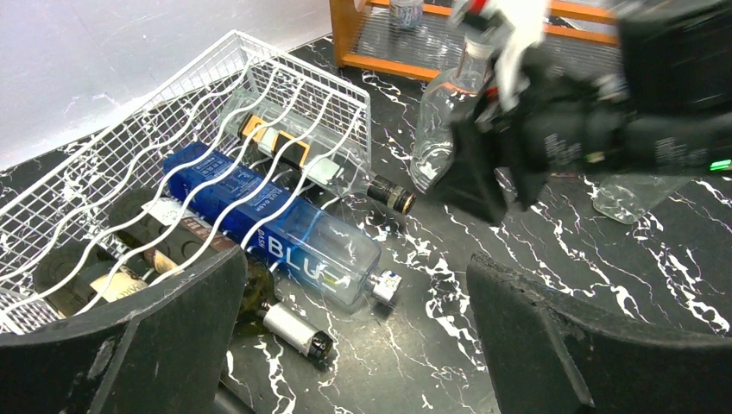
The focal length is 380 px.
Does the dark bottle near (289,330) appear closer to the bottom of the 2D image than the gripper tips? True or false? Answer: True.
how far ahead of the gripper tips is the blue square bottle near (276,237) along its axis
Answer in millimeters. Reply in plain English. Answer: About 152 millimeters, forward only.
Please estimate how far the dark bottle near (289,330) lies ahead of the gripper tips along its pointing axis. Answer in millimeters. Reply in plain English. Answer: 63 millimeters forward.
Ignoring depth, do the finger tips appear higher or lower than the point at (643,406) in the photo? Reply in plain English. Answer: The finger tips are higher in the photo.
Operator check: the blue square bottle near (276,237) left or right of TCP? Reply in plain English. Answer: Left, judging by the image.
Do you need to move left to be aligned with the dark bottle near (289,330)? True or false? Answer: True
